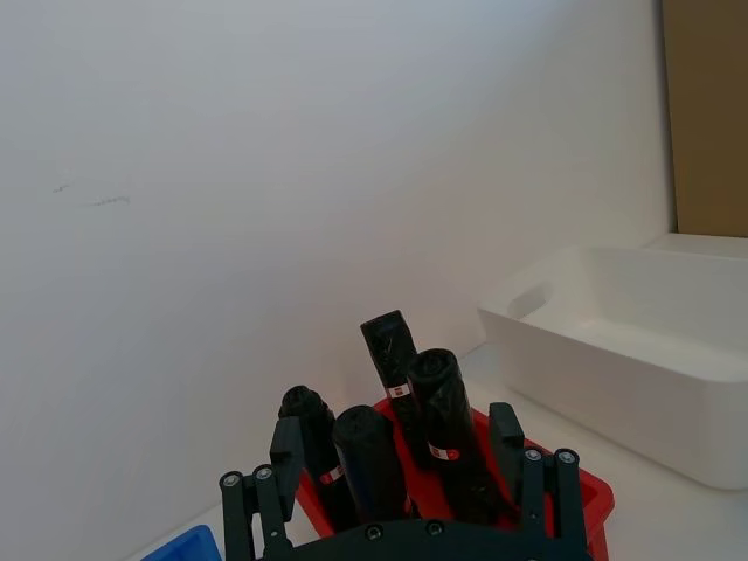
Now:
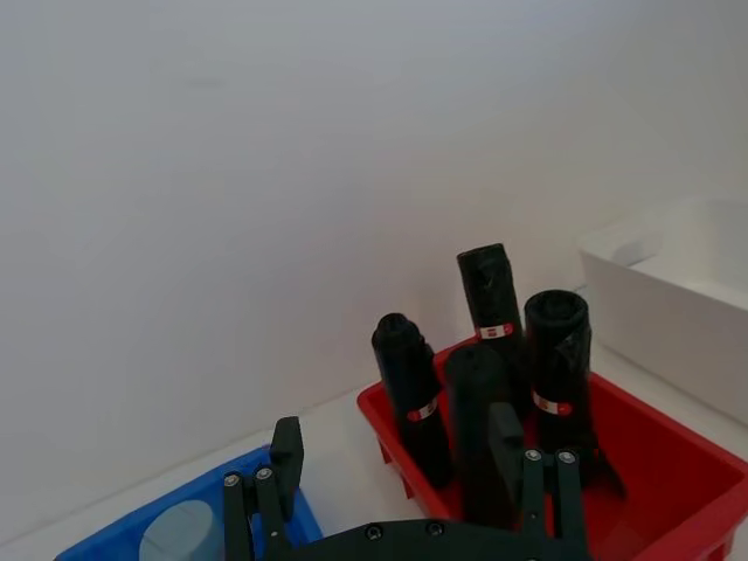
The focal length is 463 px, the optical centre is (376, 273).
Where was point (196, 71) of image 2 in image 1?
[110, 190]
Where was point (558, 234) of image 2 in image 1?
[464, 292]
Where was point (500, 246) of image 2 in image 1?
[398, 312]
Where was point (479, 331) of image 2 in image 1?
[388, 391]
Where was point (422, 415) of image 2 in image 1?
[333, 477]
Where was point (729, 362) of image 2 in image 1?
[599, 393]
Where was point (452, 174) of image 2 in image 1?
[357, 251]
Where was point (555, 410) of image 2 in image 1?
[446, 457]
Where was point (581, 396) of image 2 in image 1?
[464, 441]
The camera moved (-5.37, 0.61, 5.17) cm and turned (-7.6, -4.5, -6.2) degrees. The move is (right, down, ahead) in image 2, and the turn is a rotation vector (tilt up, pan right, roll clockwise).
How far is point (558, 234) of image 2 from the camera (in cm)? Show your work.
In image 1: (464, 292)
Lens distortion: small
Corrected for the turn = (464, 292) rotated by (7.6, 4.5, 6.2) degrees = (503, 242)
Shift in x = 503 − 558 = -55 px
Pixels from centre = 503 − 376 = 127 px
Depth = (focal length × move right − pixels from centre × move ahead) / shift = (463 × (-5.37) − 127 × 5.17) / (-55) = (-2486.31 − 656.59) / (-55) = -3142.9 / (-55) = 57.1 cm
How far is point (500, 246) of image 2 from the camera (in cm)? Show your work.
In image 1: (398, 312)
Lens distortion: small
Corrected for the turn = (398, 312) rotated by (7.6, 4.5, 6.2) degrees = (433, 255)
Shift in x = 433 − 500 = -67 px
Pixels from centre = 433 − 376 = 57 px
Depth = (focal length × move right − pixels from centre × move ahead) / shift = (463 × (-5.37) − 57 × 5.17) / (-67) = (-2486.31 − 294.69) / (-67) = -2781 / (-67) = 41.5 cm
